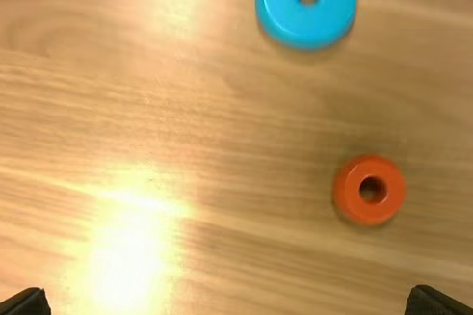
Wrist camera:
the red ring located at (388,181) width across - 4.3 centimeters
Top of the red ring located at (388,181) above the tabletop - 2.0 centimeters
